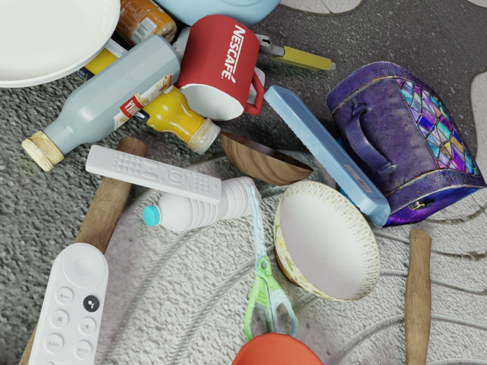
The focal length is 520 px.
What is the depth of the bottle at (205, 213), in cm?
54.7
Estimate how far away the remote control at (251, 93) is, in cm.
71.4
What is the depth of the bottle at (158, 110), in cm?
58.2
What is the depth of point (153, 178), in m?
0.497
